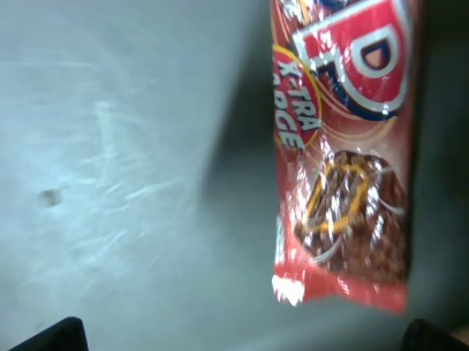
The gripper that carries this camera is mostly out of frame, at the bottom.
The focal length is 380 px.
From the fingertips, the distance to the snack packet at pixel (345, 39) comes to 8 centimeters.
